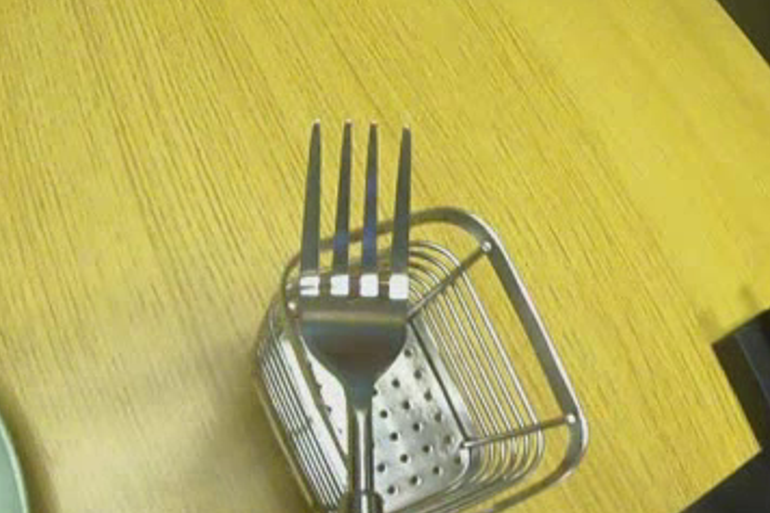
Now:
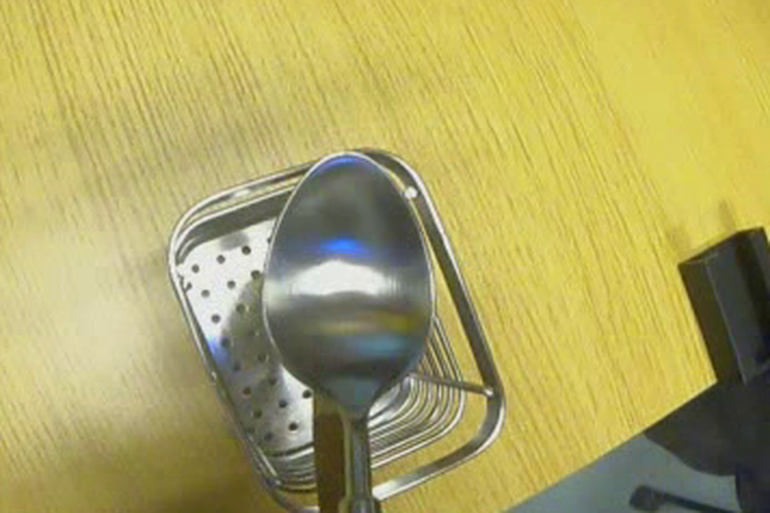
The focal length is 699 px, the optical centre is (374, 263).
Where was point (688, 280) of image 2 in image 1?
[722, 357]
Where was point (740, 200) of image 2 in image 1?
[760, 282]
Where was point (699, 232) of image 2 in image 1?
[726, 314]
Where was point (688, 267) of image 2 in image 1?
[721, 345]
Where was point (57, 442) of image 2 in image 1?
out of view
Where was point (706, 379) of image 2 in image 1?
[750, 447]
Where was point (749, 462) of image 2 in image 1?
out of view
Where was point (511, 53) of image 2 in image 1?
[541, 161]
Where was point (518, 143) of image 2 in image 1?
[554, 241]
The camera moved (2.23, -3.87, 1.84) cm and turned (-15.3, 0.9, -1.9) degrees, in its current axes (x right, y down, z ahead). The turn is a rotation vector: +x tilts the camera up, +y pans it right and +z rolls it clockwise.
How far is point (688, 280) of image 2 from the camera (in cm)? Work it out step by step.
In image 1: (722, 357)
Lens distortion: too large to triangulate
Depth ~ 34.1 cm
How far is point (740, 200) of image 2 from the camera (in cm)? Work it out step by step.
In image 1: (760, 282)
Lens distortion: too large to triangulate
Depth ~ 36.7 cm
